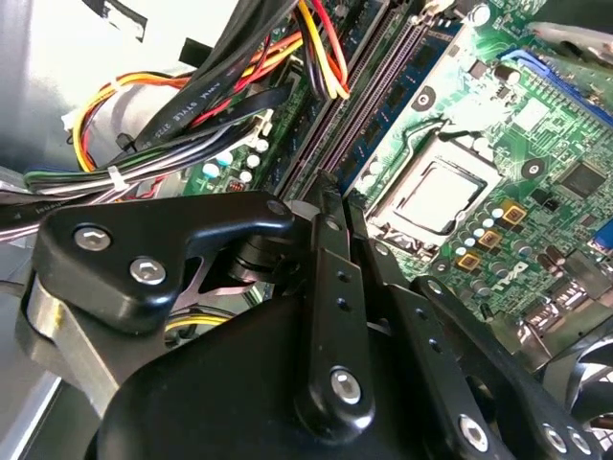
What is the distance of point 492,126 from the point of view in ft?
0.597

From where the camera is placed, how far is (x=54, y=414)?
0.203 m

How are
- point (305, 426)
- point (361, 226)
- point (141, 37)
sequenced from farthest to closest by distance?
point (361, 226)
point (141, 37)
point (305, 426)

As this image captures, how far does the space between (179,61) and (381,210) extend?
12.3 cm

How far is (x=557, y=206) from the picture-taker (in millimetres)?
199

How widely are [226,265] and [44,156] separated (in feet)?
0.515

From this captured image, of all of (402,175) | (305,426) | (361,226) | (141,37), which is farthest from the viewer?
(402,175)

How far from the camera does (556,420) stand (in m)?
0.082

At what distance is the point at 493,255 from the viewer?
22.9cm

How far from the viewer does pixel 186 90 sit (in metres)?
0.110

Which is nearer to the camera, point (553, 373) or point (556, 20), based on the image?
point (556, 20)

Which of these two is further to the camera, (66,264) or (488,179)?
(488,179)

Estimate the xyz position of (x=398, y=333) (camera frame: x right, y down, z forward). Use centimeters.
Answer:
(2.2, 2.4, 8.7)

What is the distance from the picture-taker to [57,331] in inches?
2.83

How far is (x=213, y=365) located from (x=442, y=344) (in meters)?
0.051

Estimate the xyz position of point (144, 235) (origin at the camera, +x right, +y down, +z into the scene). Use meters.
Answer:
(-0.033, 0.001, 0.079)

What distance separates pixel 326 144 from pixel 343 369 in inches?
5.12

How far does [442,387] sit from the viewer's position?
0.071 m

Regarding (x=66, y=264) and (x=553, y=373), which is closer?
(x=66, y=264)

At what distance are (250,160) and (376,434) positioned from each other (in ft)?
0.440

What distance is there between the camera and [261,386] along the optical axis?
2.53 inches

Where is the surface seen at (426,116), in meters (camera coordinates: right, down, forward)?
(0.057, -0.052, 0.178)

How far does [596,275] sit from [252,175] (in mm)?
212
